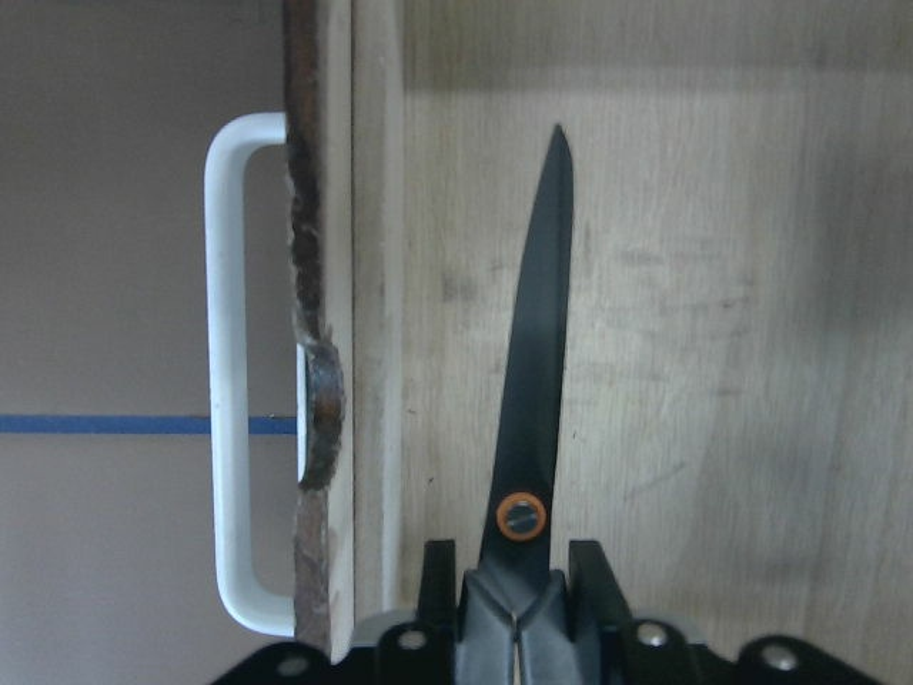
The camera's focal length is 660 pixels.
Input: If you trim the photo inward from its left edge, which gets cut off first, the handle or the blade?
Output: the handle
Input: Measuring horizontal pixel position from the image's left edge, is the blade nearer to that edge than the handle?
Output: no
